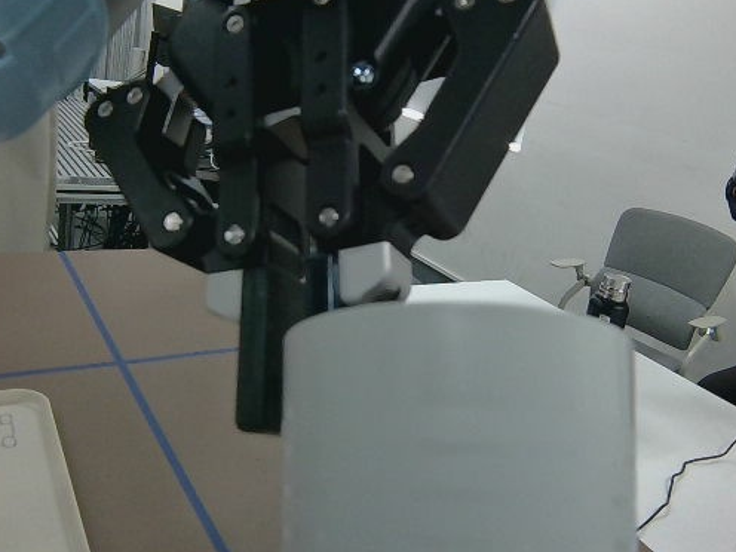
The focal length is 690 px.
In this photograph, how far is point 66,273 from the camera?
1101 millimetres

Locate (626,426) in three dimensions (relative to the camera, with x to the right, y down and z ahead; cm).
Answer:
(4.6, 2.7, 12.1)

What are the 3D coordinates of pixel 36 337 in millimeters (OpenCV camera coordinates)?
(-427, 79, 902)

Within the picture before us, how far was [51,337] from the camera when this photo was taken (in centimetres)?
90.8

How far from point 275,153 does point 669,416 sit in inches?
49.00

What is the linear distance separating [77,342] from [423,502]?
0.892m

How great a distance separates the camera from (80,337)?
92.2 cm

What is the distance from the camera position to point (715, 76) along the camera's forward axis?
2.511 m

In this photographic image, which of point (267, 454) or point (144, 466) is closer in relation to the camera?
point (144, 466)

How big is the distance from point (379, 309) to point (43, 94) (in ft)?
0.523

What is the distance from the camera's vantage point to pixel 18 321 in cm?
93.1

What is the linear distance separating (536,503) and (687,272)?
253.1 cm

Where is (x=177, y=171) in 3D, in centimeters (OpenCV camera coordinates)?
(-5.3, -2.9, 19.0)

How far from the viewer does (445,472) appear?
10.6cm

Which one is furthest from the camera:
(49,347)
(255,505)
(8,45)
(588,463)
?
(49,347)

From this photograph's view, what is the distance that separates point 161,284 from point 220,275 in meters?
1.000

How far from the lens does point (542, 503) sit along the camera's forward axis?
106 millimetres

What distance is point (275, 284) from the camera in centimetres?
16.5

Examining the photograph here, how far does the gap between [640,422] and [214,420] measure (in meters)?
0.771

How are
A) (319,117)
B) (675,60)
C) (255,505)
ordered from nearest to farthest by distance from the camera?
(319,117) → (255,505) → (675,60)

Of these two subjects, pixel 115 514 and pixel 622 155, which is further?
pixel 622 155

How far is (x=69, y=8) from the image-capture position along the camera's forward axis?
0.672 ft

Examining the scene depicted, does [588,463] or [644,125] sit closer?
[588,463]
